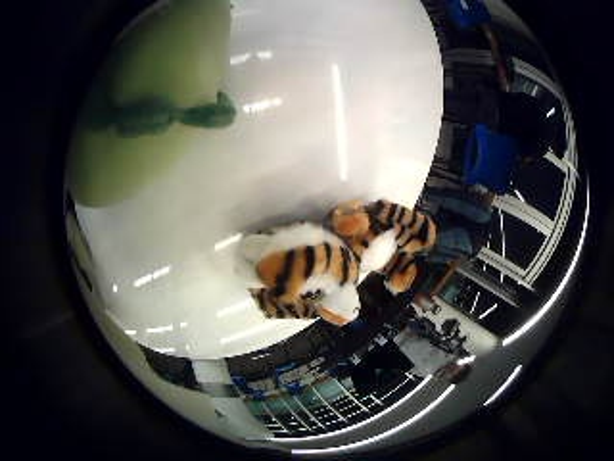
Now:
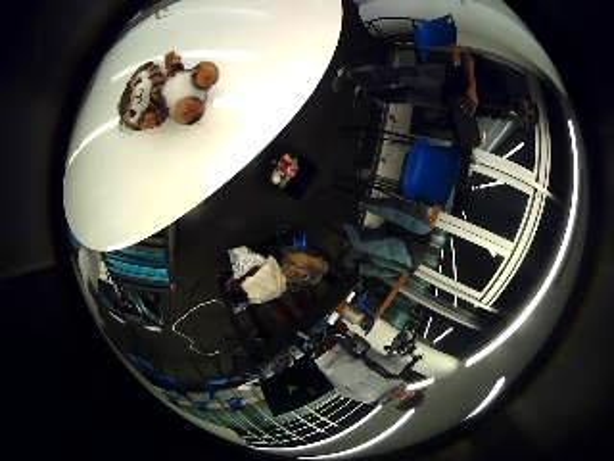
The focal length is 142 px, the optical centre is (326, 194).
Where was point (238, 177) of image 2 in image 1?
hidden
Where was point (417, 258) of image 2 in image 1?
[478, 245]
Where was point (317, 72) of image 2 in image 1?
[438, 121]
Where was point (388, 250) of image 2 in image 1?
[453, 240]
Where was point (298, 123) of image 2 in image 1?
hidden
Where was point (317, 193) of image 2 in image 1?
hidden
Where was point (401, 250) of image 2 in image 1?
[465, 239]
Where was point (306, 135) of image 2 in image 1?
hidden
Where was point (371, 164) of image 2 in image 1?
hidden
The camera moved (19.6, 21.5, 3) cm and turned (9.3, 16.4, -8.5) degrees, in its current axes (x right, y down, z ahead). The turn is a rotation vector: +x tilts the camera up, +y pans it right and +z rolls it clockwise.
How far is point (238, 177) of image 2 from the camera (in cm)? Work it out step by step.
Match in image 1: hidden, so can't triangulate
Depth by eye ~ 88.1 cm
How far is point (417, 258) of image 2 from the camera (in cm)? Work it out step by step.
Match in image 1: (478, 245)
Lens distortion: too large to triangulate
Depth by eye ~ 87.7 cm
